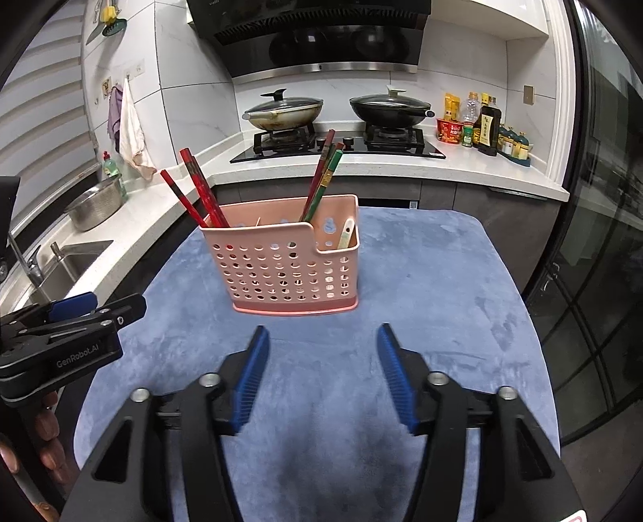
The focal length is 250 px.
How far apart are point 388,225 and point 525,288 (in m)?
0.949

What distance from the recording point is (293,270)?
0.293 m

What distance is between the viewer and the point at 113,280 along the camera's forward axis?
376 mm

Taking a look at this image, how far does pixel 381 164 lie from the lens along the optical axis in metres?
0.665

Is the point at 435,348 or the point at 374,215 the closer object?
the point at 435,348

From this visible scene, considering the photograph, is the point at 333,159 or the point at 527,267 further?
the point at 527,267

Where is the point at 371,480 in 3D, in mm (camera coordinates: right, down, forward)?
(48, 207, 177)

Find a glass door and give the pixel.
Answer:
(602, 240)

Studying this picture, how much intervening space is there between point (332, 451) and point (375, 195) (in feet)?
2.281

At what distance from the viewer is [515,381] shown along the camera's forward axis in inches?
8.81

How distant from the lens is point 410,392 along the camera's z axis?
72 mm

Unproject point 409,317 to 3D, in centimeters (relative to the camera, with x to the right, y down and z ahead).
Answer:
(11.9, 6.5, 32.7)

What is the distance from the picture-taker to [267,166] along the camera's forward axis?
2.368ft

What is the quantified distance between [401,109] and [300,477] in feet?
3.139

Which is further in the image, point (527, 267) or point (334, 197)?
point (527, 267)

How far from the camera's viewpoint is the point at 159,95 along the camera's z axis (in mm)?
541

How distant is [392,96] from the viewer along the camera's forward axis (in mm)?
752

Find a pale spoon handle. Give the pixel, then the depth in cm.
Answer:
(345, 234), 32.0 cm

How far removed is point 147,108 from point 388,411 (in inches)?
41.19
